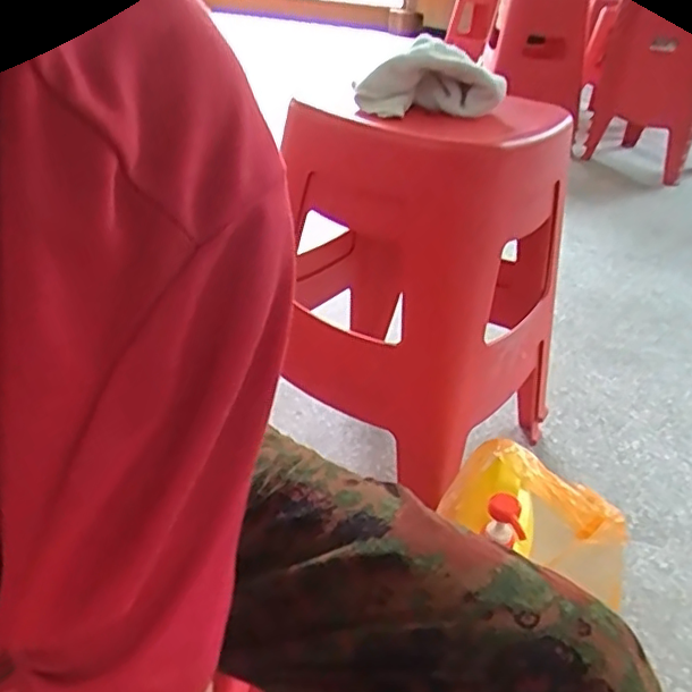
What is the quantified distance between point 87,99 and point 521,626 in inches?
10.97

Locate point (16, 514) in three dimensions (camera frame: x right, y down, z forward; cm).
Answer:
(-8.6, 4.4, 17.5)

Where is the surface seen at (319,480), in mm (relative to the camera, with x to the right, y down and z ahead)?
(-16, 81, 407)

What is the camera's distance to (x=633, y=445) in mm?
1062

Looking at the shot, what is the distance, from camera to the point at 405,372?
0.77 metres

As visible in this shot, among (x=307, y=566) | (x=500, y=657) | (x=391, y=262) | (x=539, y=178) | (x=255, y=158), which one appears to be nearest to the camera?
(x=255, y=158)

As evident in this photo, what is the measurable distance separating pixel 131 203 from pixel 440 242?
59.9cm

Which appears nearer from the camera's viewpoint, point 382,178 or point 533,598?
point 533,598

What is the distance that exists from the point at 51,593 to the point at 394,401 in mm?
623

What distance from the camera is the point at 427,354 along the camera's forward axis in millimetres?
756

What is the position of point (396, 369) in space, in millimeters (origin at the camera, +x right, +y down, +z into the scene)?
(59, 27, 779)

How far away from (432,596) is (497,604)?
0.03m

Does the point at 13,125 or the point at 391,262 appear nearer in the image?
the point at 13,125

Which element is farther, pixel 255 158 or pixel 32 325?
pixel 255 158

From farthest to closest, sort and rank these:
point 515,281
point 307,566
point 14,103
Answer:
point 515,281, point 307,566, point 14,103

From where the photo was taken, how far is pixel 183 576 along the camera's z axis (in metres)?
0.21

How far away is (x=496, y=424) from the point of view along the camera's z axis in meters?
1.12

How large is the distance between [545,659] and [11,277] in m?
0.27

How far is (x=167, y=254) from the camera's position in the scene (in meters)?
0.18

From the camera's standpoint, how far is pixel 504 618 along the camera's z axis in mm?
312

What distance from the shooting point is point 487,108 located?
2.627 feet

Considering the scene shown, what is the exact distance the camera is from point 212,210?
7.44 inches

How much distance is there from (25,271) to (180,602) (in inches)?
4.34
